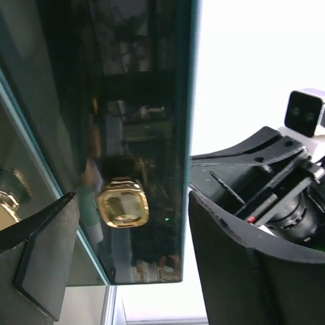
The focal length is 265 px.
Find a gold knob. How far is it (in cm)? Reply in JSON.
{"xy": [123, 201], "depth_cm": 14.9}
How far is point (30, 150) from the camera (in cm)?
13.4
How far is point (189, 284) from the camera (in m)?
0.817
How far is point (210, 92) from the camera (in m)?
0.583
